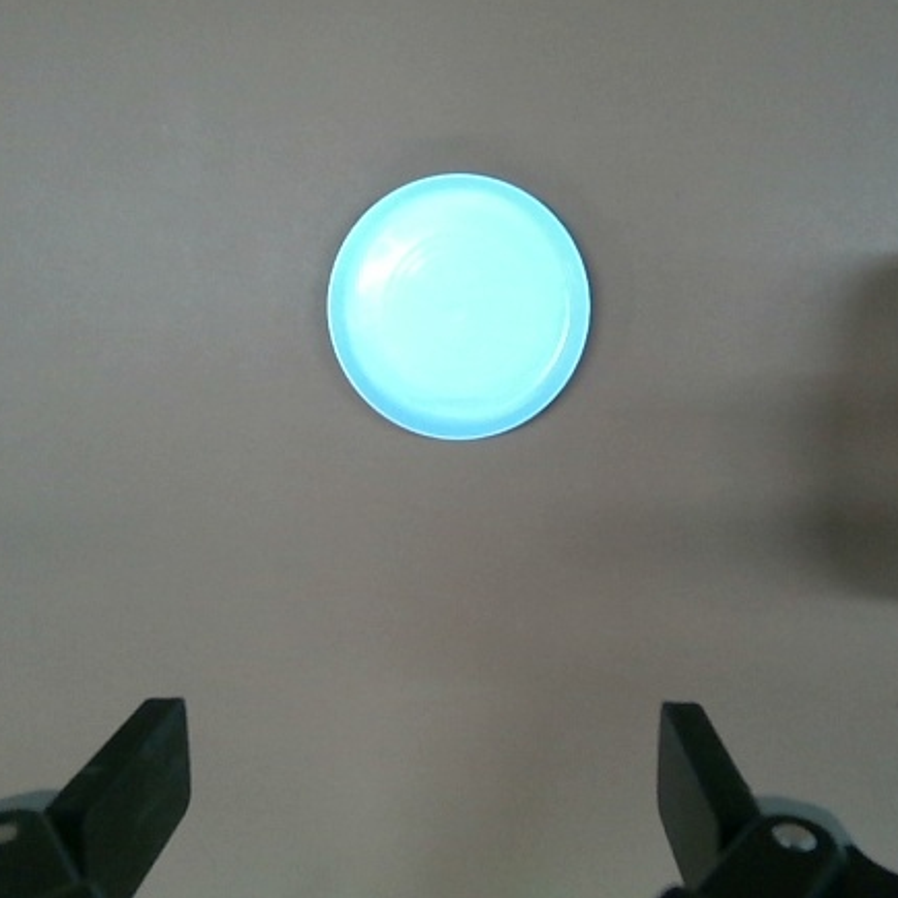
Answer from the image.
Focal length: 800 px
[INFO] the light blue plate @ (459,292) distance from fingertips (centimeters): 44
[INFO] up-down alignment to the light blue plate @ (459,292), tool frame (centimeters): up by 13
